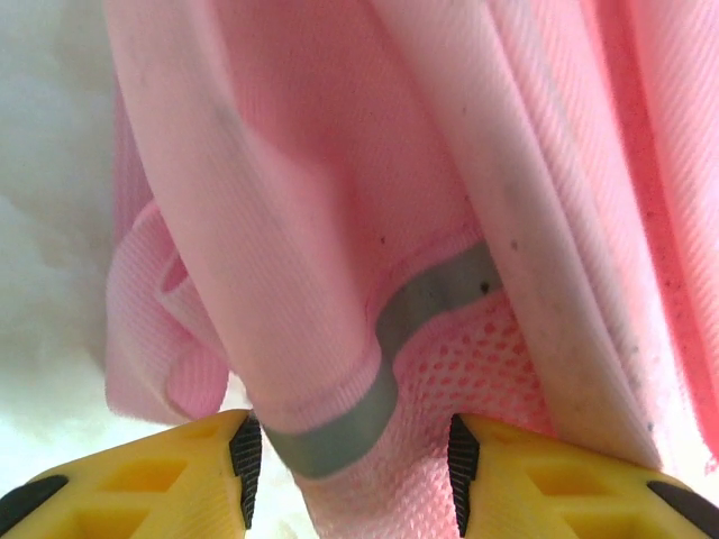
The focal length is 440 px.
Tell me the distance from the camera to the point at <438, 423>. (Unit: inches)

3.4 inches

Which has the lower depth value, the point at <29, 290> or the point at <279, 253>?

the point at <279, 253>

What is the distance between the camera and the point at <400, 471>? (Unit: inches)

3.3 inches

